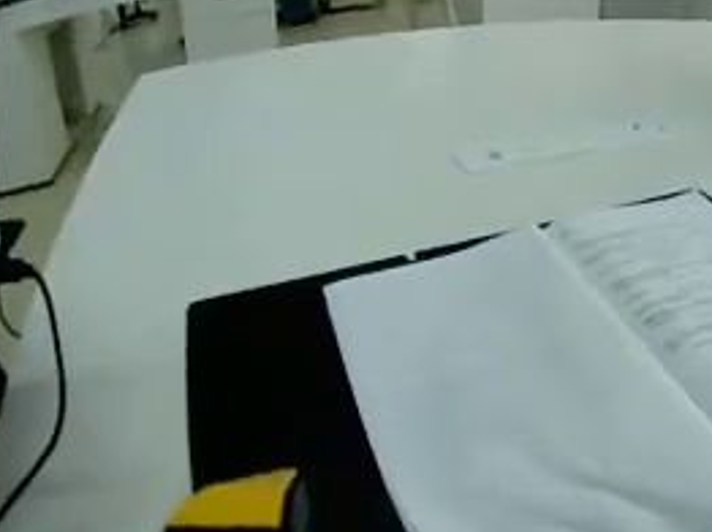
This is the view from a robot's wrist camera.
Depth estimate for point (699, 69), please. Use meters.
Around 0.821 meters.

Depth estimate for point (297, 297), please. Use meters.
Around 0.439 meters.

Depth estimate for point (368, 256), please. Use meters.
Around 0.472 meters.

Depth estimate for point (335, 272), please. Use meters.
Around 0.460 meters.

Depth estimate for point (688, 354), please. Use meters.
Around 0.323 meters.

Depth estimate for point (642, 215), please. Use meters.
Around 0.458 meters.

